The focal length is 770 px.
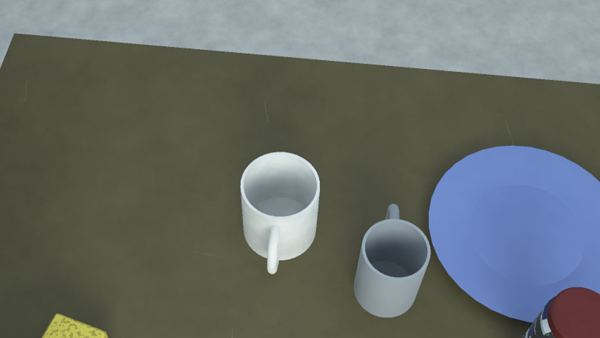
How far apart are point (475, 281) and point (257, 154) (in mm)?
294

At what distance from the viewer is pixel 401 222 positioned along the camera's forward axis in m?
0.775

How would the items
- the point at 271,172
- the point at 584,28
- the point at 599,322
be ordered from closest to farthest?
1. the point at 599,322
2. the point at 271,172
3. the point at 584,28

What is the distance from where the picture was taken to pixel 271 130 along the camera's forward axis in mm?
947

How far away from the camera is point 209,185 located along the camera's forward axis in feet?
2.958

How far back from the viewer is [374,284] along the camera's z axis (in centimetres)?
76.4

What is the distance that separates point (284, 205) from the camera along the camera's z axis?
884mm

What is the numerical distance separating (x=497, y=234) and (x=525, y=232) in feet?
0.108

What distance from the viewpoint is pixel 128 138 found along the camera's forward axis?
3.069 feet

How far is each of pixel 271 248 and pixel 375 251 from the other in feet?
0.398

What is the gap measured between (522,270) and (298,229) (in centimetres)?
25.5

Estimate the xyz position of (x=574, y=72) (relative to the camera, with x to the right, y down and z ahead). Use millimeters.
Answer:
(679, -239, 1898)

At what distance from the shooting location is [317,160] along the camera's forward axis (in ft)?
3.036

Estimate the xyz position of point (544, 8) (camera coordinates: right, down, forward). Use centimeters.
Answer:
(64.2, -42.1, 201.7)

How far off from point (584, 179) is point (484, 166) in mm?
117

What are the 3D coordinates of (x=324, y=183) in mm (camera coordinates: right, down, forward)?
(29, 17, 907)

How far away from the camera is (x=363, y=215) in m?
0.885

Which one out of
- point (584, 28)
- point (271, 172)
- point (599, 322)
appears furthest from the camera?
point (584, 28)

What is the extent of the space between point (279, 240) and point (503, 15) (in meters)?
1.392

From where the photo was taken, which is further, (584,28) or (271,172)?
(584,28)

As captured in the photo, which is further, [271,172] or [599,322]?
[271,172]

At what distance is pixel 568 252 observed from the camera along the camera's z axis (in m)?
0.861
